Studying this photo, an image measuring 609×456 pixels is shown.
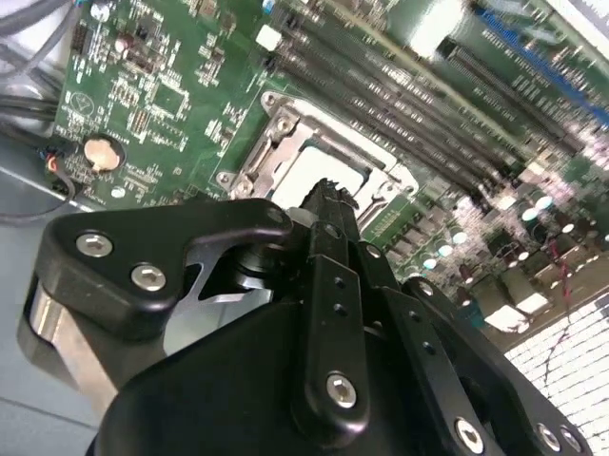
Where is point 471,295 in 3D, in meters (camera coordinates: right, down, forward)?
(0.119, 0.049, 0.266)

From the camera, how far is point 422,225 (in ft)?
0.76

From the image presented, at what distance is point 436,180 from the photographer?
0.710 feet

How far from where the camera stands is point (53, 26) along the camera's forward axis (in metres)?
0.19

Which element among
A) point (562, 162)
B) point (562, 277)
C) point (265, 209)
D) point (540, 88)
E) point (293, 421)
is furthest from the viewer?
point (562, 277)

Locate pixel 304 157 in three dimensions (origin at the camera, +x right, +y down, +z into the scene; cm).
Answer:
(0.1, -3.7, 20.5)

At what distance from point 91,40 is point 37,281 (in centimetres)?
16.1

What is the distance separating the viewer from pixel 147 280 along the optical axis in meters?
0.07

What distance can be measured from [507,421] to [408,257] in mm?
174

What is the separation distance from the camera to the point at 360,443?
62 mm

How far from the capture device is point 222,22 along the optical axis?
175 mm

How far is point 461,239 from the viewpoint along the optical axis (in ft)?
0.77

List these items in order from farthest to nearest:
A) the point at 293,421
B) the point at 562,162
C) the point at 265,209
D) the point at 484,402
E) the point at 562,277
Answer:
the point at 562,277 > the point at 562,162 > the point at 265,209 > the point at 484,402 > the point at 293,421

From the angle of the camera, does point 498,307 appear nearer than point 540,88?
No

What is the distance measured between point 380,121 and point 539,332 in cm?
16.7

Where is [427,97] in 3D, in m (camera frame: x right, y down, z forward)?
(0.062, -0.064, 0.187)

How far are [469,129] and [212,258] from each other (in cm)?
16.1

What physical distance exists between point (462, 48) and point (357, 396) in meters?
0.17

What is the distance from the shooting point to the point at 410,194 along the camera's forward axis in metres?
0.22

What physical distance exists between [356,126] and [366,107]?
1.1cm

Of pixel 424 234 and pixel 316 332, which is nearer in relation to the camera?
pixel 316 332

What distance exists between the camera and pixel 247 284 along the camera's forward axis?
4.21 inches

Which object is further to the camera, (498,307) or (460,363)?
(498,307)
